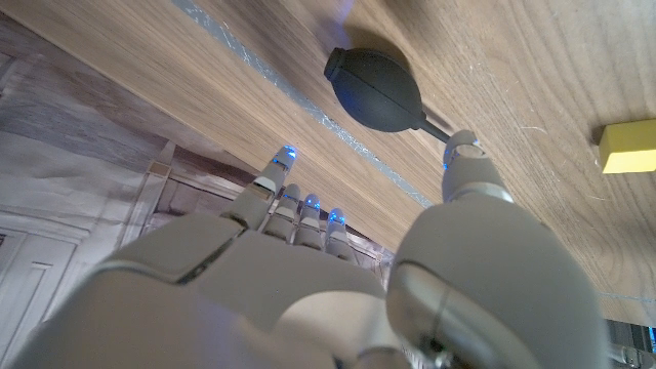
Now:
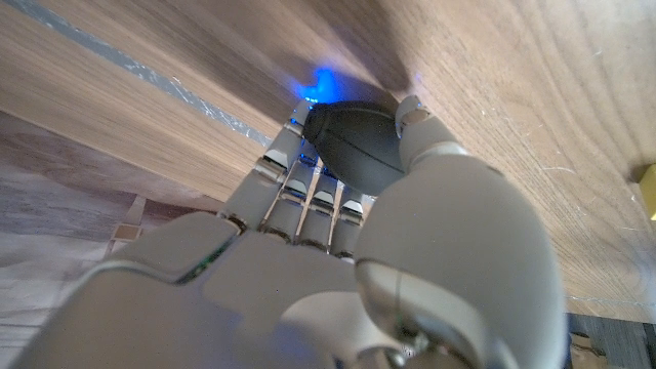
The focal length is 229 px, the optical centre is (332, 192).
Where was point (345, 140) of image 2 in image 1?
[359, 75]
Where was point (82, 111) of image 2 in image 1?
[136, 53]
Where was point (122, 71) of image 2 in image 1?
[182, 14]
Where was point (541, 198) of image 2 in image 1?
[521, 161]
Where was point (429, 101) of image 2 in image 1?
[429, 54]
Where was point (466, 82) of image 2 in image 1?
[458, 37]
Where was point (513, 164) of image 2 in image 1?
[496, 122]
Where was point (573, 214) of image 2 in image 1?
[549, 181]
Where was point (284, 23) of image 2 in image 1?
out of view
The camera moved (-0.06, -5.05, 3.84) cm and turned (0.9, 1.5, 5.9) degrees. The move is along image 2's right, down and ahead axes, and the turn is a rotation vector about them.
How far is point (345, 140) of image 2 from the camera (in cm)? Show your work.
Match in image 1: (359, 75)
Lens distortion: small, but non-square pixels can throw off triangulation
Estimated depth ≈ 12.9 cm
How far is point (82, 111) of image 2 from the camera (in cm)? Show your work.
Match in image 1: (136, 53)
Lens distortion: small, but non-square pixels can throw off triangulation
Estimated depth ≈ 24.7 cm
